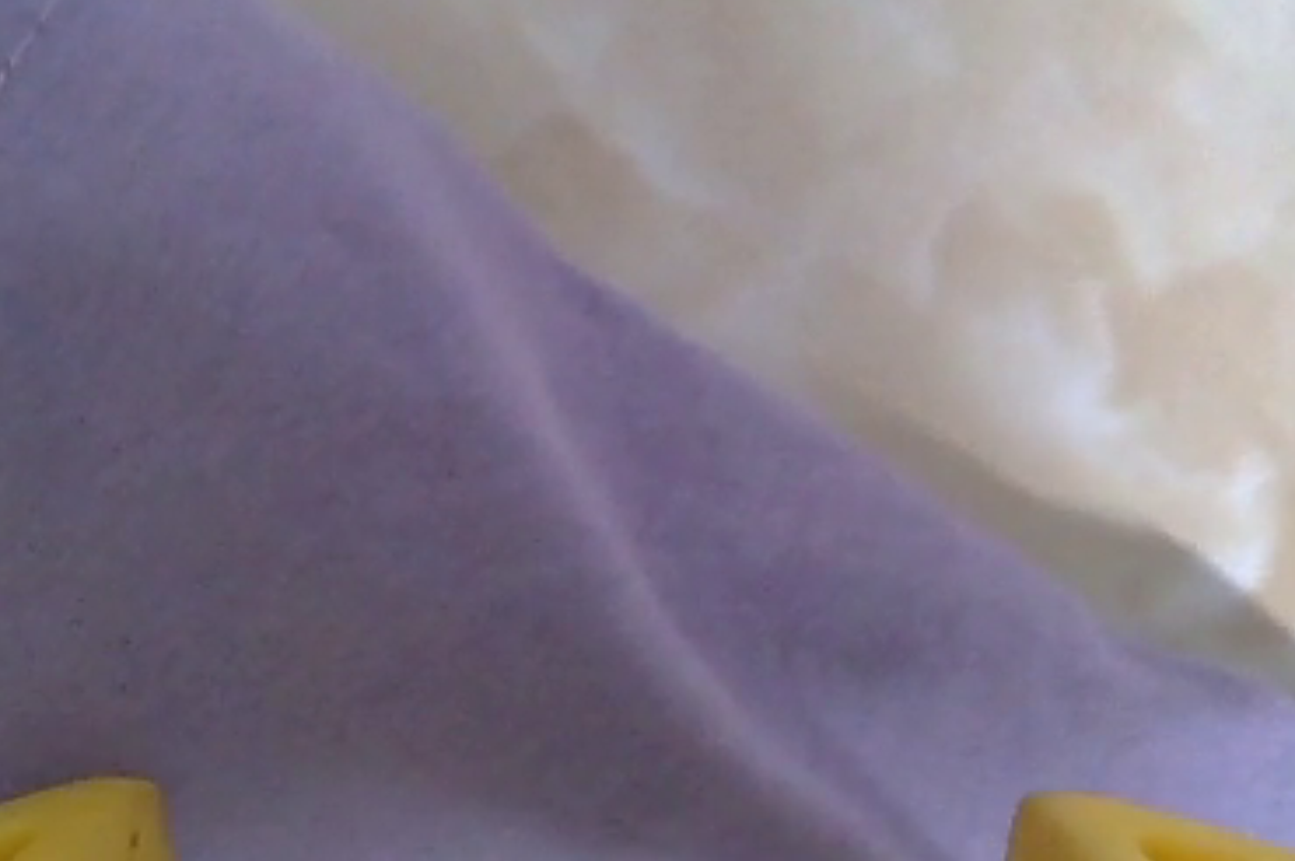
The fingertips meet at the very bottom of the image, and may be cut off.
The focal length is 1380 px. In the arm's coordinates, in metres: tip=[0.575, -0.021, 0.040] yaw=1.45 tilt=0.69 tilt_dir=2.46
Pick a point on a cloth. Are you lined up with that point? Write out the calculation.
Cloth: at (29, 386)
Going straight down, the gripper lands at: (511, 813)
Error right in the picture ≈ -0.037 m
Error up in the picture ≈ 0.032 m
Picture right, in the arm's axes = (cos(yaw), sin(yaw)) = (cos(1.45), sin(1.45)) = (0.121, 0.993)
Picture up, in the arm's axes = (-sin(yaw), cos(yaw)) = (-0.993, 0.121)
Move = error right · picture right + error up · picture up = -0.037 · (0.121, 0.993) + 0.032 · (-0.993, 0.121) = (-0.036, -0.033) m
Goal = tip + move = (0.575, -0.021) + (-0.036, -0.033) = (0.539, -0.054) m
Length of the move = √((-0.036)² + (-0.033)²) = 0.049 m
Lined up (within 0.02 m)? 0.049 ≥ 0.02, so no
